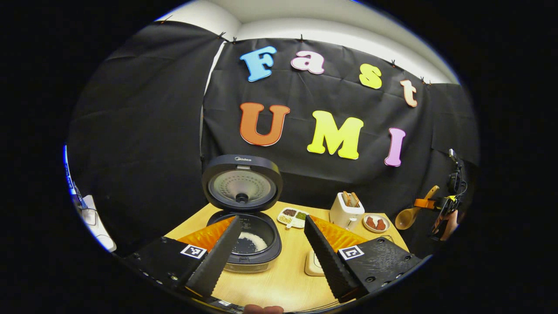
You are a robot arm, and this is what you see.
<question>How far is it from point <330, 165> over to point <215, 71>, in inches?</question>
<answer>46.3 inches.</answer>
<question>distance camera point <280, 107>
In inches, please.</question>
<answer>32.9 inches.</answer>
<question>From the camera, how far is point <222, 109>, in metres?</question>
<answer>0.875 metres.</answer>
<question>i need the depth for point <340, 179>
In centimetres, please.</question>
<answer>80.6 centimetres.</answer>
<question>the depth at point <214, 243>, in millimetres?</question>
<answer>80 millimetres.</answer>
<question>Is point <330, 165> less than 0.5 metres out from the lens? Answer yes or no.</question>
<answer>No.</answer>
